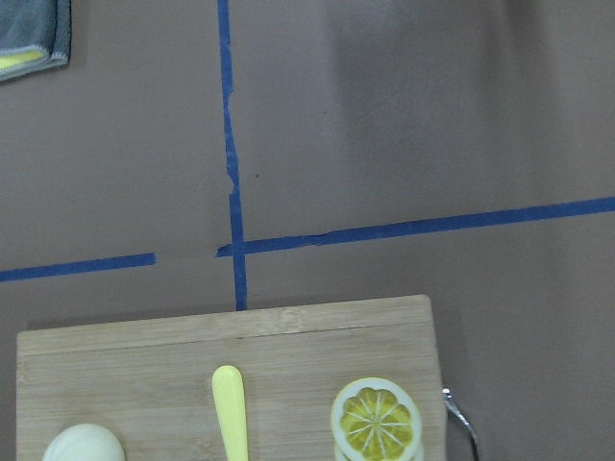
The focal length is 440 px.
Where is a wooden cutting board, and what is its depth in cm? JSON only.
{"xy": [135, 378], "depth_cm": 34.0}
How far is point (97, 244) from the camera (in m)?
0.379
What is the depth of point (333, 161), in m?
0.349
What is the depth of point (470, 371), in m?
0.310
